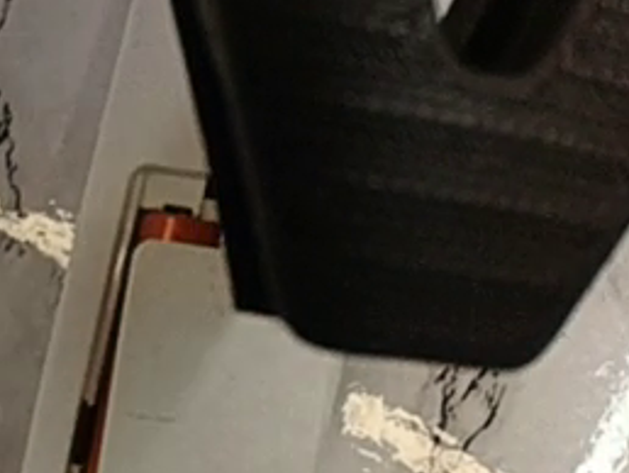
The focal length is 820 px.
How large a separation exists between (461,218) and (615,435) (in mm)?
89

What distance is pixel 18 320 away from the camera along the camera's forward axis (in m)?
0.115

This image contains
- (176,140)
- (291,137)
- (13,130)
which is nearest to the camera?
(291,137)

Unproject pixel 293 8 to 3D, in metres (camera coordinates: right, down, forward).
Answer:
(-0.001, -0.010, 0.036)

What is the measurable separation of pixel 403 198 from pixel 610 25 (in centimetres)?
1.4

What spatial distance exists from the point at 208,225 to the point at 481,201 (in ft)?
0.205

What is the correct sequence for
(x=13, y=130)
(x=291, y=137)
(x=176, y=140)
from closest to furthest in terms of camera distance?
(x=291, y=137) < (x=176, y=140) < (x=13, y=130)

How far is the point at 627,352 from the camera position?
0.387 ft

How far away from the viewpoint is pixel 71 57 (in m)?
0.125

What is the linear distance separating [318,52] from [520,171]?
0.012 meters

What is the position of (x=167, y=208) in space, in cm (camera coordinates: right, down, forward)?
(-1.8, -0.3, 10.0)

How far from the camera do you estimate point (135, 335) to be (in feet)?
0.291

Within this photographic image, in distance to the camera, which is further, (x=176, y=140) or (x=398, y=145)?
(x=176, y=140)

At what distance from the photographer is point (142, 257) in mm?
90

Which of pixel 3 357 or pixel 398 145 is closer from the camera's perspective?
pixel 398 145

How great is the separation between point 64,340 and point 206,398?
2.0 centimetres

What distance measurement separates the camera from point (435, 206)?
0.040m

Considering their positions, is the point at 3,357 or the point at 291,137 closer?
the point at 291,137

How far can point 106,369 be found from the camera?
0.311 ft

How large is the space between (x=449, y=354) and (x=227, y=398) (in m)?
0.050

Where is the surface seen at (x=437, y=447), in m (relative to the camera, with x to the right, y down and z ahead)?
(0.018, 0.029, 0.114)

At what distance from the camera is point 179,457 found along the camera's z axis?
0.286 ft

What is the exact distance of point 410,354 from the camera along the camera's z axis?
0.043 m
